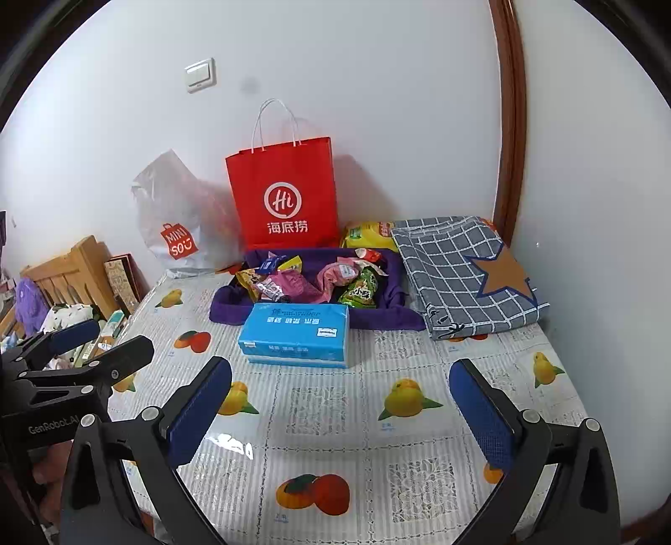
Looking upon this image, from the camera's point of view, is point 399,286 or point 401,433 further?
point 399,286

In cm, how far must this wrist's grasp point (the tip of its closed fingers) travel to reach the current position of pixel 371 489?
21.3

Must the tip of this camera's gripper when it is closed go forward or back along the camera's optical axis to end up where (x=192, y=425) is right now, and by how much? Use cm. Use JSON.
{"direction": "back", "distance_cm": 6.0}

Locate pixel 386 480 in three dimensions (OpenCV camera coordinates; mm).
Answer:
(51, 220, 227)

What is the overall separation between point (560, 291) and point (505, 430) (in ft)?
1.92

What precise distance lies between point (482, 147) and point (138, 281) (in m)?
1.26

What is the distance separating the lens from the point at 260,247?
600 mm

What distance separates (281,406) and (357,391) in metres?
0.11

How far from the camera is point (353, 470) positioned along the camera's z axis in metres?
0.24

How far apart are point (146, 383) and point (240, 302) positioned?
253 mm

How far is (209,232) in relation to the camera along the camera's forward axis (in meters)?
0.54

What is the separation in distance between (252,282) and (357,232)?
0.27m

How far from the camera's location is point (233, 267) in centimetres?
61.3

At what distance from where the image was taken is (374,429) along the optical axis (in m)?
0.28

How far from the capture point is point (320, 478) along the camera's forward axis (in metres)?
0.23

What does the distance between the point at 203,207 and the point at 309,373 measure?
1.421ft

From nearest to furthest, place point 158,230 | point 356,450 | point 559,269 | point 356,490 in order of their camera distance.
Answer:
point 356,490
point 356,450
point 559,269
point 158,230

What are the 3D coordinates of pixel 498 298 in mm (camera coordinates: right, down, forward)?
(296, 24, 422)

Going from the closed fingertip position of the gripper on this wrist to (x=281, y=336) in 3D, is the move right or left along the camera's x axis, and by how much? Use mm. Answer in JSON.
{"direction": "left", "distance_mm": 84}

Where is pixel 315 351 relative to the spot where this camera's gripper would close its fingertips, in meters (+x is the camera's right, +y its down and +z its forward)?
(-0.035, 0.052, 0.208)

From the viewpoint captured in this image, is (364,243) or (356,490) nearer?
(356,490)

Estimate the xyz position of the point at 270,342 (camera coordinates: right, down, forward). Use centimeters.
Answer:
(-9.7, 7.9, 34.1)

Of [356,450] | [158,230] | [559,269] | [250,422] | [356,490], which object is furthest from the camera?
[158,230]

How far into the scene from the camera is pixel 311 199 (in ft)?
1.71

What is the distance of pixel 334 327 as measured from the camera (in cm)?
35.3

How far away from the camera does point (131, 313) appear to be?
0.73 meters

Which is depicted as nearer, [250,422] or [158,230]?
[250,422]
